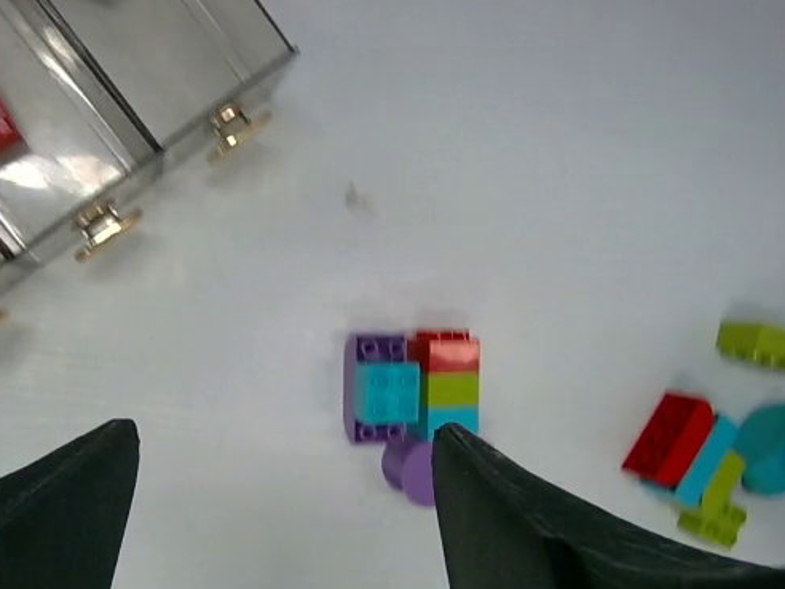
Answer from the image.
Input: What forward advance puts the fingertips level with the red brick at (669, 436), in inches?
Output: 5.4 in
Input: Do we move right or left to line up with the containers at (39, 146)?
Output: left
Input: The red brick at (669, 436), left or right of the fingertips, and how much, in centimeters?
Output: 24.3 cm right
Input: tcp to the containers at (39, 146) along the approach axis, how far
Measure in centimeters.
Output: 20.2 cm
